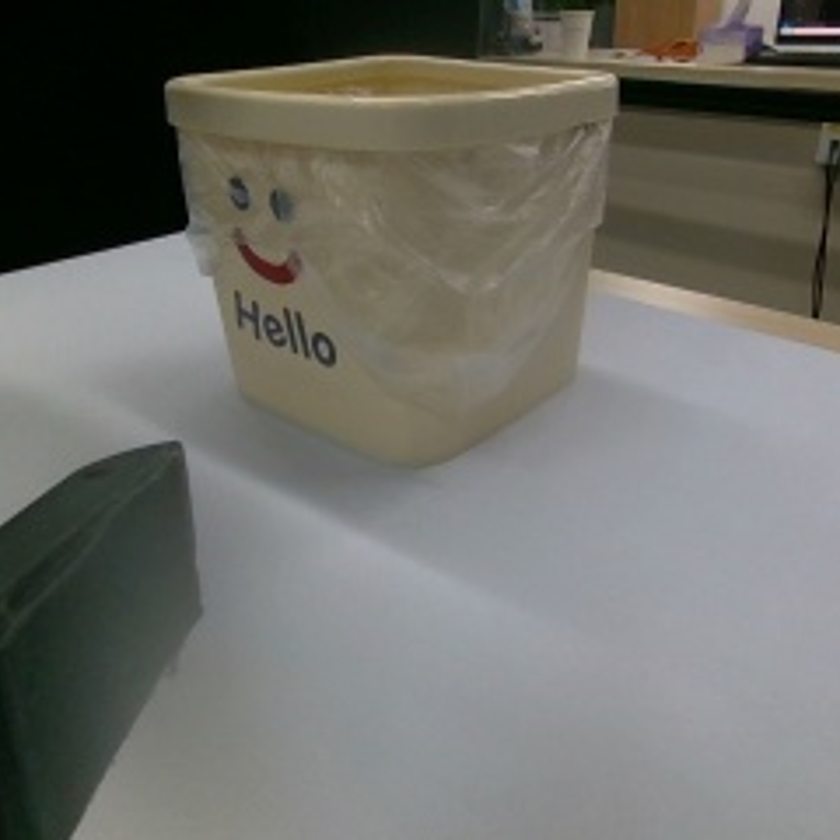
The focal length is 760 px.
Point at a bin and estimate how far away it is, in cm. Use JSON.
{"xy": [397, 173], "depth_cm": 26.1}
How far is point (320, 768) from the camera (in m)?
0.194
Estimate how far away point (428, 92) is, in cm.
41.4
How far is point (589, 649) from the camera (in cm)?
23.0
